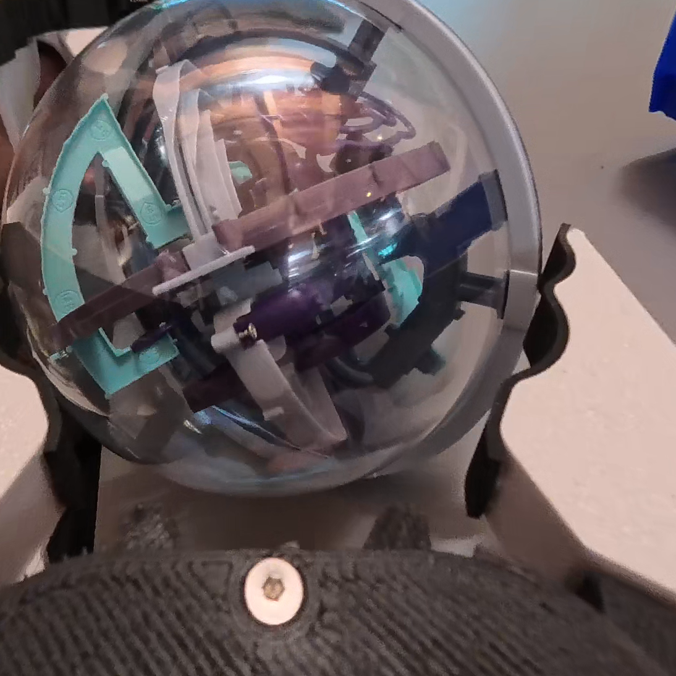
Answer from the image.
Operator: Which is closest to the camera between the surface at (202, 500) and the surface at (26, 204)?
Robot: The surface at (26, 204).
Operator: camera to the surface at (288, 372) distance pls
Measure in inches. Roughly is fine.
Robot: 5 inches.
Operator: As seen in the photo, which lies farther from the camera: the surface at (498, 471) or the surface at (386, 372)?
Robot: The surface at (386, 372).
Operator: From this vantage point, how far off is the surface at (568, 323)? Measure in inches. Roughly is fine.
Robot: 4 inches.
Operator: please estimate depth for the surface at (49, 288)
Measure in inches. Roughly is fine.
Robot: 4 inches.
